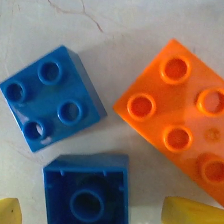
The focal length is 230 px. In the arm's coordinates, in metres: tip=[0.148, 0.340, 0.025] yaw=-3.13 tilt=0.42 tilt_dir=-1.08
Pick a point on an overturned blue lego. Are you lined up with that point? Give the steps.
Overturned blue lego: pixel (88, 201)
Where the gripper would land: (90, 209)
Offset right in the picture ~ -0.001 m
Offset up in the picture ~ 0.004 m
Picture right, in the arm's axes = (cos(yaw), sin(yaw)) = (cos(-3.13), sin(-3.13)) = (-1.000, -0.012)
Picture up, in the arm's axes = (-sin(yaw), cos(yaw)) = (0.012, -1.000)
Move = offset right * picture right + offset up * picture up = -0.001 * (-1.000, -0.012) + 0.004 * (0.012, -1.000) = (0.001, -0.004) m
New position = tip + move = (0.148, 0.340) + (0.001, -0.004) = (0.149, 0.336) m
Length of the move = sqrt(0.001**2 + (-0.004)**2) = 0.004 m
Lined up (within 0.02 m)? 0.004 < 0.02, so yes
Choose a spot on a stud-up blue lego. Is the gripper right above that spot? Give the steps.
Stud-up blue lego: pixel (52, 97)
Where the gripper would land: (90, 209)
Offset right in the picture ~ -0.012 m
Offset up in the picture ~ 0.046 m
Picture right, in the arm's axes = (cos(yaw), sin(yaw)) = (cos(-3.13), sin(-3.13)) = (-1.000, -0.012)
Picture up, in the arm's axes = (-sin(yaw), cos(yaw)) = (0.012, -1.000)
Move = offset right * picture right + offset up * picture up = -0.012 * (-1.000, -0.012) + 0.046 * (0.012, -1.000) = (0.013, -0.046) m
New position = tip + move = (0.148, 0.340) + (0.013, -0.046) = (0.161, 0.294) m
Length of the move = sqrt(0.013**2 + (-0.046)**2) = 0.048 m
Lined up (within 0.02 m)? 0.048 >= 0.02, so no
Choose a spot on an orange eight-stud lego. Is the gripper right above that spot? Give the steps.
Orange eight-stud lego: pixel (202, 132)
Where the gripper would land: (90, 209)
Offset right in the picture ~ 0.039 m
Offset up in the picture ~ 0.034 m
Picture right, in the arm's axes = (cos(yaw), sin(yaw)) = (cos(-3.13), sin(-3.13)) = (-1.000, -0.012)
Picture up, in the arm's axes = (-sin(yaw), cos(yaw)) = (0.012, -1.000)
Move = offset right * picture right + offset up * picture up = 0.039 * (-1.000, -0.012) + 0.034 * (0.012, -1.000) = (-0.039, -0.034) m
New position = tip + move = (0.148, 0.340) + (-0.039, -0.034) = (0.109, 0.306) m
Length of the move = sqrt((-0.039)**2 + (-0.034)**2) = 0.052 m
Lined up (within 0.02 m)? 0.052 >= 0.02, so no
